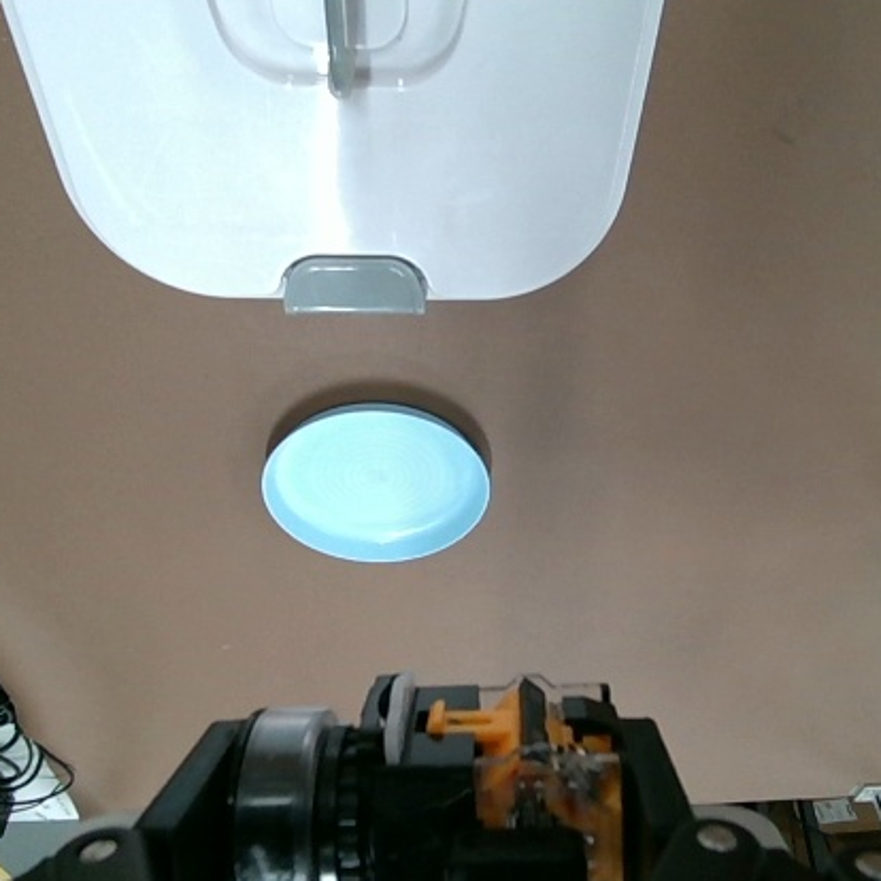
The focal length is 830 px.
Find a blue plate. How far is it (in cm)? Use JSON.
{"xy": [379, 484], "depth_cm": 69.3}
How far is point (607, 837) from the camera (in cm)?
13.0
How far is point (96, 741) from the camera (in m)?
1.003
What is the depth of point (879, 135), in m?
0.510
